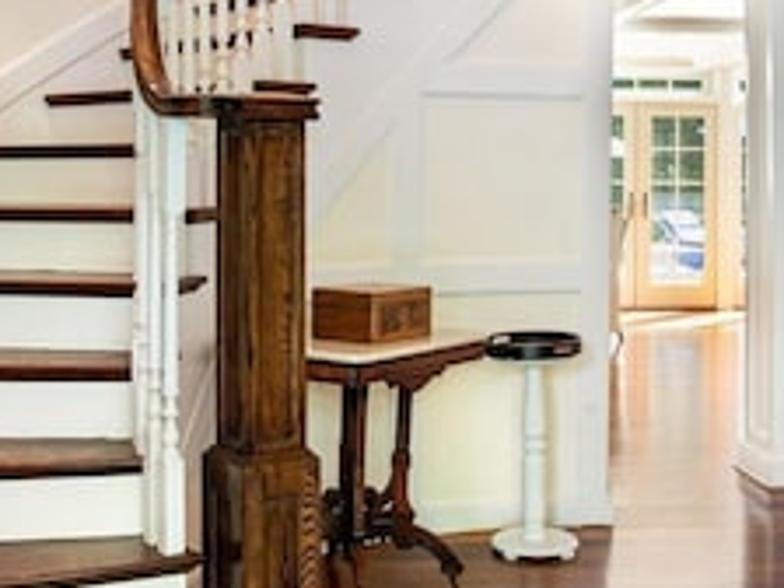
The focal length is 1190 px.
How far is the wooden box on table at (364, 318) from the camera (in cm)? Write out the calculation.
Opposite edges: (311, 314), (432, 314)
Actual size ≈ 35.2 cm
Size in pixels = 432 − 311 = 121 px
Distance = focal length × actual size ÷ size in pixels = 1190 × 35.2 ÷ 121 = 346.2 cm
